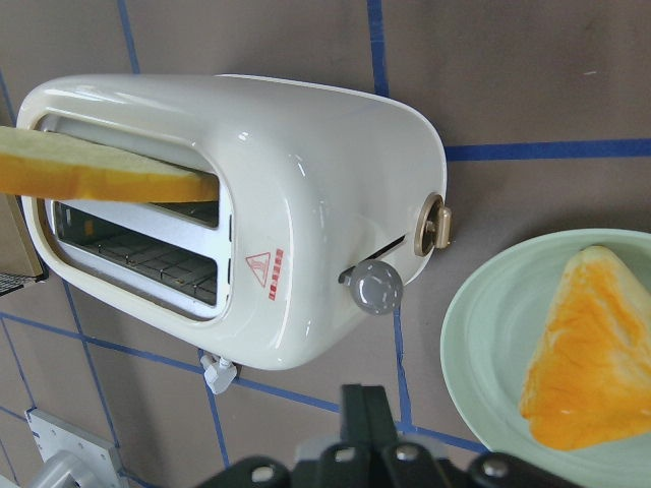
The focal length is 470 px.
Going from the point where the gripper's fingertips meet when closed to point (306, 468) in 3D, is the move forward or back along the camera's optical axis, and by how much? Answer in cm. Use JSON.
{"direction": "back", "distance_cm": 4.6}

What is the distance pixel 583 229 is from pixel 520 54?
0.109 meters

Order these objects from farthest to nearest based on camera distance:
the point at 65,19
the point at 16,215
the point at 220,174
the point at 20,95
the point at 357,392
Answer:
the point at 16,215, the point at 20,95, the point at 65,19, the point at 220,174, the point at 357,392

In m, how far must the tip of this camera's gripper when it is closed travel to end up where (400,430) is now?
0.289

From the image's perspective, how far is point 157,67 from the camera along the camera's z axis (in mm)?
422

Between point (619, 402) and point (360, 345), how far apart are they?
0.202m

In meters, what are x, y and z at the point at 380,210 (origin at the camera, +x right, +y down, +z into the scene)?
(0.024, -0.015, 0.233)

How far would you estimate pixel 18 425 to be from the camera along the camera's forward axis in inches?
36.55

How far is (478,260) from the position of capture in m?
0.332

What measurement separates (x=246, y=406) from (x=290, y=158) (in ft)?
1.331

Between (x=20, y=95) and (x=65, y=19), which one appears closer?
(x=65, y=19)

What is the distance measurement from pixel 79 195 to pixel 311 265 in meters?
0.095

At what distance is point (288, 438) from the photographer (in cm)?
50.7

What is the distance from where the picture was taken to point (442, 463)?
11.5 centimetres

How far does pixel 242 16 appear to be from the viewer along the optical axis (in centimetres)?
36.1

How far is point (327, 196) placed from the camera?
196 millimetres

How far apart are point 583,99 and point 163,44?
33.7 cm

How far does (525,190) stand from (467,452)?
0.750 ft

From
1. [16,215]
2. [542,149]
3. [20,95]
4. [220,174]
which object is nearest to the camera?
[220,174]

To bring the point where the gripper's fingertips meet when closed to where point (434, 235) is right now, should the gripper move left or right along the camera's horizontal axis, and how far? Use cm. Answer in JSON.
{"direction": "right", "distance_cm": 5.2}

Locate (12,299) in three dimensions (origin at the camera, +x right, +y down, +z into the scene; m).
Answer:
(-0.508, 0.093, 0.746)

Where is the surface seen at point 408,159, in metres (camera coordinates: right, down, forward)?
(0.043, -0.046, 0.264)

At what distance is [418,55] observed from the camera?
0.305 metres

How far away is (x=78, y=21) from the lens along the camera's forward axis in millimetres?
454

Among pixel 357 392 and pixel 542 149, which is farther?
pixel 542 149

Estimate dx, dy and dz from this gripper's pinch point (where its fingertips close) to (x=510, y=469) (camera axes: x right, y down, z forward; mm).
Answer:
(28, -10, -56)
